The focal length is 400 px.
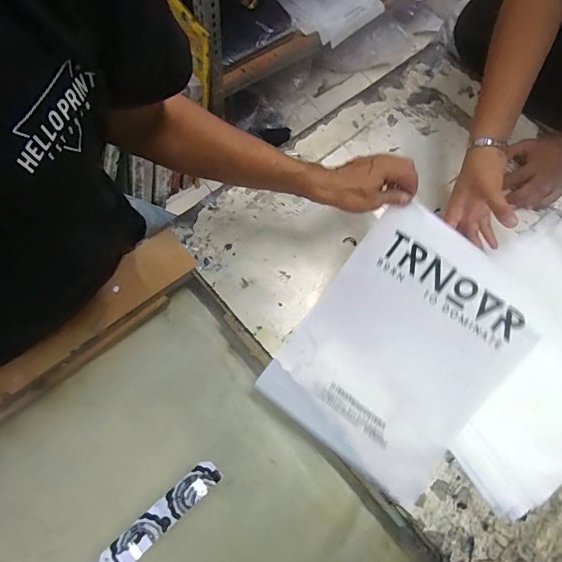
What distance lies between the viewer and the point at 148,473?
0.512m

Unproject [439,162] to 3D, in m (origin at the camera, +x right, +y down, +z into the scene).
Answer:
(0.270, -0.202, 0.675)

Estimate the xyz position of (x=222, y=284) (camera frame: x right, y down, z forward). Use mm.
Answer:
(-84, 5, 572)

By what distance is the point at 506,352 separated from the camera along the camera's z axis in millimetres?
497

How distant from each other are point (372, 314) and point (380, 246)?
0.307 feet

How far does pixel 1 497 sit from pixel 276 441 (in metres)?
0.331

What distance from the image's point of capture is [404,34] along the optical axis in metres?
1.565

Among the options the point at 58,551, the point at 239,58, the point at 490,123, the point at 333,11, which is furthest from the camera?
the point at 333,11

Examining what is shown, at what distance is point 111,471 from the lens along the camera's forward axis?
506 mm

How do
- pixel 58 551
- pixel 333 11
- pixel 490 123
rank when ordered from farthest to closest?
pixel 333 11 > pixel 490 123 > pixel 58 551

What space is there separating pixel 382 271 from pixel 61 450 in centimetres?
47.6

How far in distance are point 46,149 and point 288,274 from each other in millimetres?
385

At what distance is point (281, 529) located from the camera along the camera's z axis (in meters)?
0.502

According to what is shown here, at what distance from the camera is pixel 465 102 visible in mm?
713

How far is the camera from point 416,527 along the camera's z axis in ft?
1.595

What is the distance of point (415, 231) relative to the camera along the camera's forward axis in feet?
1.705

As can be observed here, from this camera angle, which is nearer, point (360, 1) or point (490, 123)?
point (490, 123)

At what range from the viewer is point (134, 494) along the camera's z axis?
1.638ft

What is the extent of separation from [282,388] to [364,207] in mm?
259

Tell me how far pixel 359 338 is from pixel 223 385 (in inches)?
7.94

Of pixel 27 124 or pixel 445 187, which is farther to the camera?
pixel 445 187

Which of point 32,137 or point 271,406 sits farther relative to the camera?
point 271,406

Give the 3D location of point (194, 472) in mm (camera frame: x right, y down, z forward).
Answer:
(-106, 234, 487)
